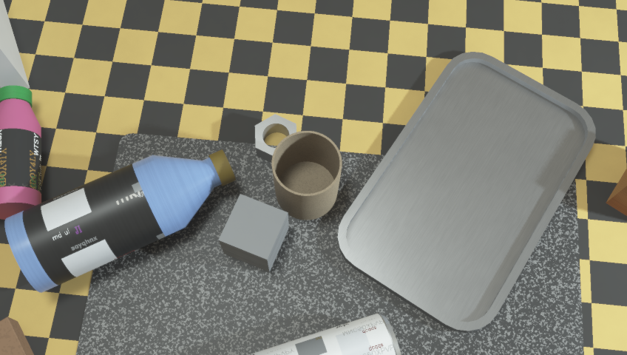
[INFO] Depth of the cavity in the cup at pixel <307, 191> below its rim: 2.5 in
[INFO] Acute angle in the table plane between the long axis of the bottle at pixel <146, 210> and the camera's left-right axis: 26°
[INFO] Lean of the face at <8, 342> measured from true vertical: 90°
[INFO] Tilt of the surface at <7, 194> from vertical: 82°
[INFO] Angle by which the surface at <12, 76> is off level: 90°
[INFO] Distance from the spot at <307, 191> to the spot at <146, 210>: 5.9 in
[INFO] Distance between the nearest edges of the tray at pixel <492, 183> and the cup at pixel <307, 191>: 0.6 in
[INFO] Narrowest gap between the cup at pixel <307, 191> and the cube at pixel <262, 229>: 0.4 in
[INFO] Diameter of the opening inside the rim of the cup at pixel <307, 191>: 2.2 in
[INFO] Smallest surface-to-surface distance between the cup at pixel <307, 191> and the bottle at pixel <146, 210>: 1.3 in
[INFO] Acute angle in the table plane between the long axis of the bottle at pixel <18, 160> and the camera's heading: 10°
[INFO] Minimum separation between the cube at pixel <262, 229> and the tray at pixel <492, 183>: 1.8 in
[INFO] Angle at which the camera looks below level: 69°
